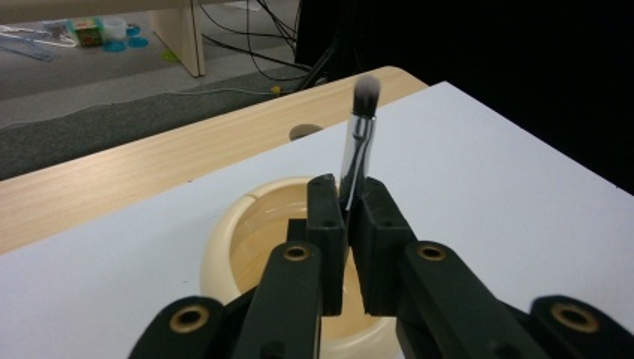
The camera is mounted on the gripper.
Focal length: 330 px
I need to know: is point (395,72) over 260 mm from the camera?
Yes.
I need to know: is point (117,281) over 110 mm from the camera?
Yes.
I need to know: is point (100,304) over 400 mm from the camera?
No.
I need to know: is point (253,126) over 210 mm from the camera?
Yes.
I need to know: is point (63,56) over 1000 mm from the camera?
Yes.
